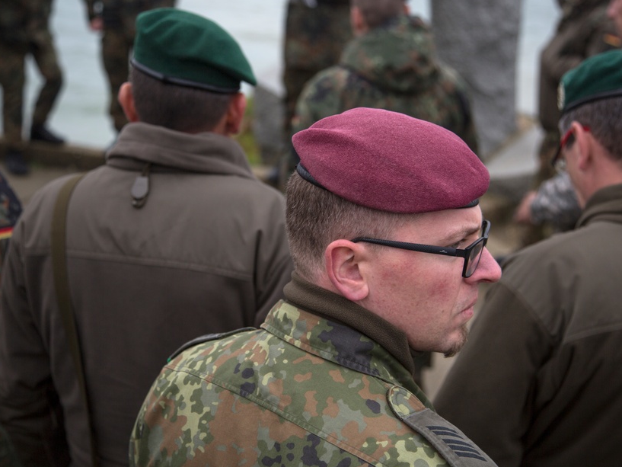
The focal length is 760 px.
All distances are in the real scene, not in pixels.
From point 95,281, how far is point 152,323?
7.3 inches

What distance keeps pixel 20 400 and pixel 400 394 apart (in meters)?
1.31

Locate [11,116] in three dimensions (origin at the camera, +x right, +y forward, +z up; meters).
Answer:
(-2.21, 5.61, 0.87)

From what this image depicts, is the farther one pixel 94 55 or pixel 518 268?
pixel 94 55

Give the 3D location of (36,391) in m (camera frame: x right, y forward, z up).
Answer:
(-0.76, 2.10, -0.44)

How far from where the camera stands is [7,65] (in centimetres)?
546

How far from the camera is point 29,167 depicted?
19.2 ft

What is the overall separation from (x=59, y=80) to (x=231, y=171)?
401 centimetres

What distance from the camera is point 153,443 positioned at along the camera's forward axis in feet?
4.38

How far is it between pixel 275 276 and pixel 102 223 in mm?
471

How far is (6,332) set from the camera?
6.80 ft

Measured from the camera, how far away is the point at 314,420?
3.82 ft

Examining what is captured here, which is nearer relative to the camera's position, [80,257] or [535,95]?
[80,257]

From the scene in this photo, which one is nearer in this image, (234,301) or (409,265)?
(409,265)

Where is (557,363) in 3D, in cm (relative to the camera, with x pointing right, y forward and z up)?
(58, 179, -31)

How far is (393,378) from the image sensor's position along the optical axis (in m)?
1.25

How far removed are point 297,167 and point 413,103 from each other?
7.15 feet

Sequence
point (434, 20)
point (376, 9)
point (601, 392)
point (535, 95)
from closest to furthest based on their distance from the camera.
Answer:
point (601, 392) < point (376, 9) < point (434, 20) < point (535, 95)

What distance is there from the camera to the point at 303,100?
11.4 feet

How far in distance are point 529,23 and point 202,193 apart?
37.6ft

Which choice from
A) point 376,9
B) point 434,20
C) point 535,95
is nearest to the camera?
point 376,9

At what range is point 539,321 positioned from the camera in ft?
5.93

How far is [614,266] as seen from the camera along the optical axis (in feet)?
5.92
